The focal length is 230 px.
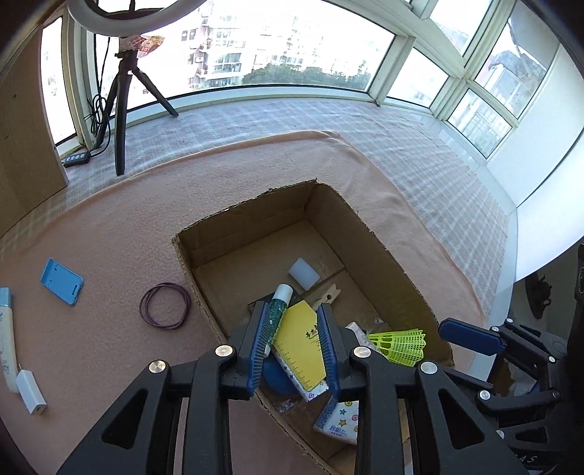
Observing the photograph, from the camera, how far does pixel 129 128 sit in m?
0.311

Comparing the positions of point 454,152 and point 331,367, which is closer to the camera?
point 331,367

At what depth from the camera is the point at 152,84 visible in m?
0.245

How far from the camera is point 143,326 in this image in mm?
175

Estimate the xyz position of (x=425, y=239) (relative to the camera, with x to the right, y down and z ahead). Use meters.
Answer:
(0.228, -0.018, 0.341)

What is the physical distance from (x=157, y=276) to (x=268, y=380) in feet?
0.496

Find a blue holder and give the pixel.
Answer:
(62, 281)

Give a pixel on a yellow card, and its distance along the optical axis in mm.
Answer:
(301, 351), 177 mm

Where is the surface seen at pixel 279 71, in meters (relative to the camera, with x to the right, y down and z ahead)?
(-0.037, -0.467, 0.457)

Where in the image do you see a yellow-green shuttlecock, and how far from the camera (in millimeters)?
(398, 345), 177 millimeters

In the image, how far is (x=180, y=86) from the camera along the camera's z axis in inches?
13.82

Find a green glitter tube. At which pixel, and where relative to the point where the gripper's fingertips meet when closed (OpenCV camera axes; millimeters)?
[279, 303], offset (-12, 14, 66)

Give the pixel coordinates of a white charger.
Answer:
[31,391]

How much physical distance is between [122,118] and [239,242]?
268 mm

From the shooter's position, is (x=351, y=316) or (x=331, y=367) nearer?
(x=331, y=367)

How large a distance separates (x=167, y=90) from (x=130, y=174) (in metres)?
0.247

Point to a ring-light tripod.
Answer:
(122, 110)

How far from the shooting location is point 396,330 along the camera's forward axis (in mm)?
228

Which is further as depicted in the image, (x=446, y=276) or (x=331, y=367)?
(x=446, y=276)

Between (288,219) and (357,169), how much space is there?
0.669ft

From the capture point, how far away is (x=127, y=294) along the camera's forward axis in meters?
0.184

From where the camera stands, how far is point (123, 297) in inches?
7.11

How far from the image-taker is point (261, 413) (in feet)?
0.540
